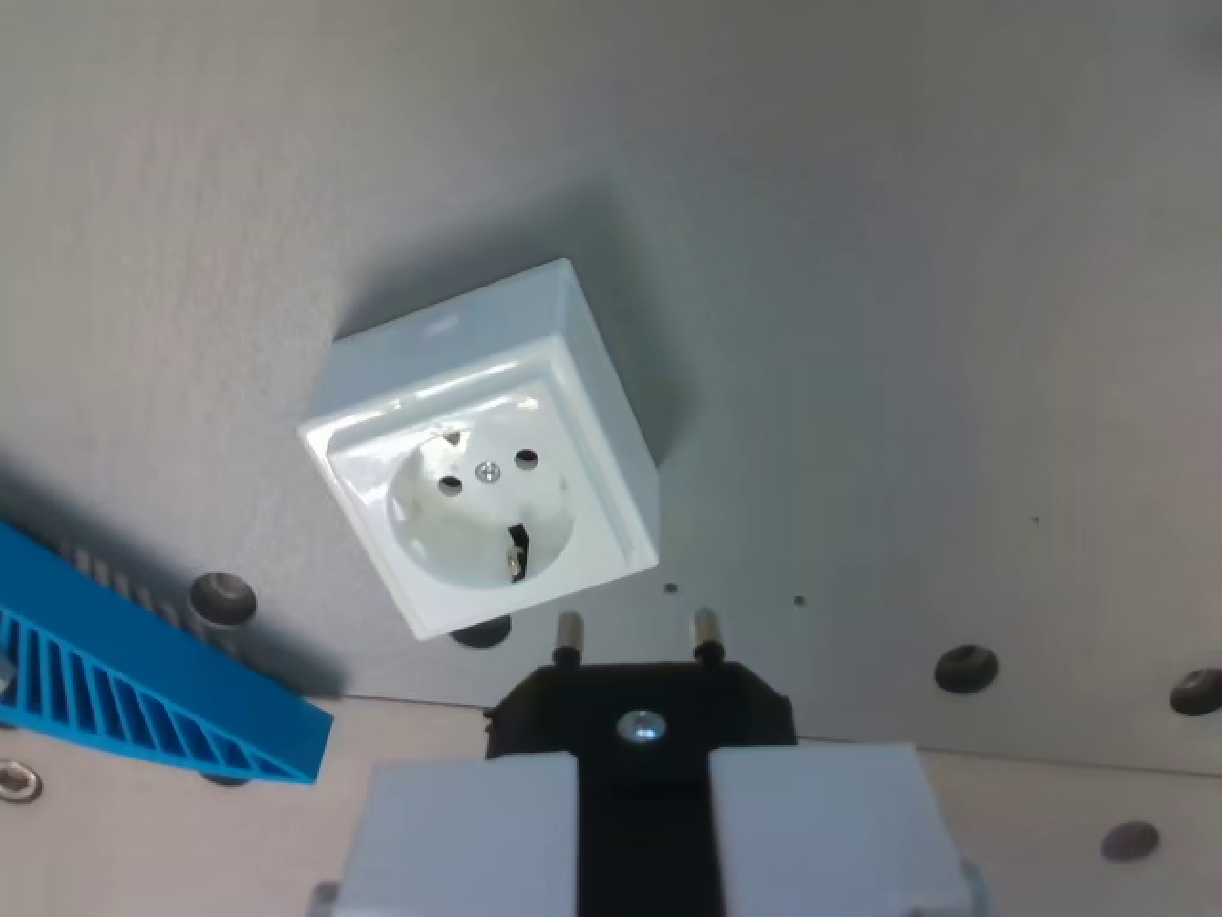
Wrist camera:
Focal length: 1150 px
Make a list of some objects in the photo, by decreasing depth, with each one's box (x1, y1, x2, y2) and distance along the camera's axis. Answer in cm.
- blue plastic part: [0, 523, 332, 783], 29.7 cm
- white power socket: [300, 260, 659, 638], 26.0 cm

